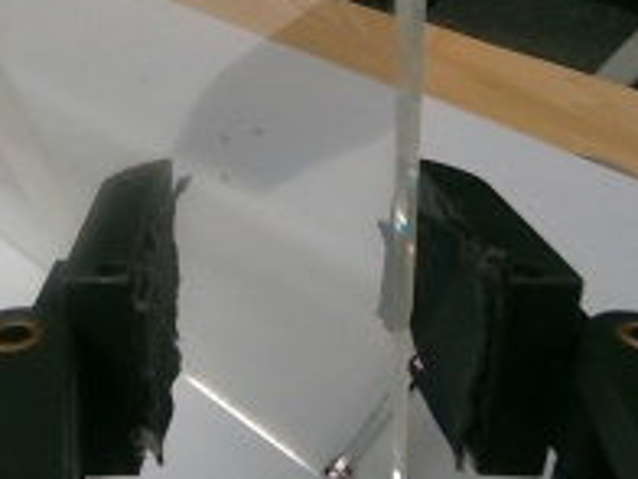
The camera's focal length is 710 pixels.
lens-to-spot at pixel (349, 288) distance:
10.9 cm.
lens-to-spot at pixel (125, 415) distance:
7.9 cm.
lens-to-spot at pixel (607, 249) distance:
25.2 cm.
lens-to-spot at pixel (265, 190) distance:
10.0 cm.
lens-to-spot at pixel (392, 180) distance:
8.7 cm.
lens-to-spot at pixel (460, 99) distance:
34.6 cm.
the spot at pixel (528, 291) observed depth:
7.9 cm.
